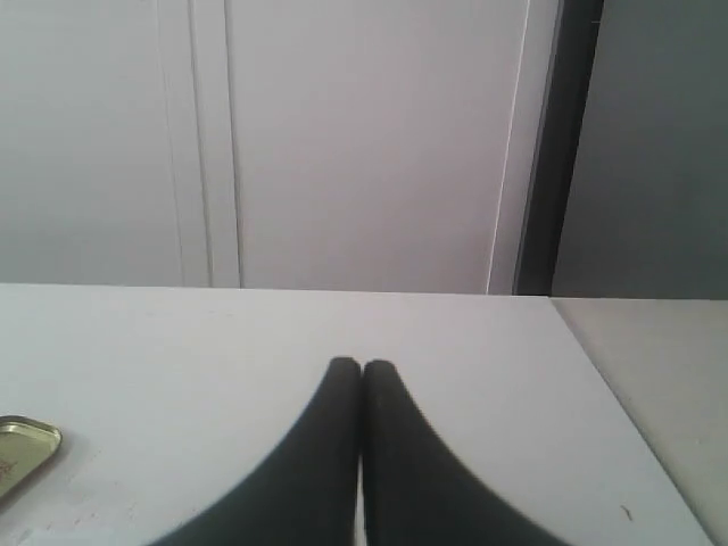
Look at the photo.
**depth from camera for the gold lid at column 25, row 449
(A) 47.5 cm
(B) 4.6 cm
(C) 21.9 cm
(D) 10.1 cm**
A

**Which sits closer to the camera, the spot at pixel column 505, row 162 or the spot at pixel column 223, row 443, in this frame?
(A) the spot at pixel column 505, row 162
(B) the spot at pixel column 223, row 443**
B

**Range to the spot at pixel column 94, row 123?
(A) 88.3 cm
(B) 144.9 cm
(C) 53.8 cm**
A

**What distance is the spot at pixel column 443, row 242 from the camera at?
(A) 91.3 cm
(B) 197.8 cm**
A

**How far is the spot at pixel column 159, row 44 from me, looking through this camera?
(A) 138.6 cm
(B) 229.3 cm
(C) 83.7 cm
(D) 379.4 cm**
C

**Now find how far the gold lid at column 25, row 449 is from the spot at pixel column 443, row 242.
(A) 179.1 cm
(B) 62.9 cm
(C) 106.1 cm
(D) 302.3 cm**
B

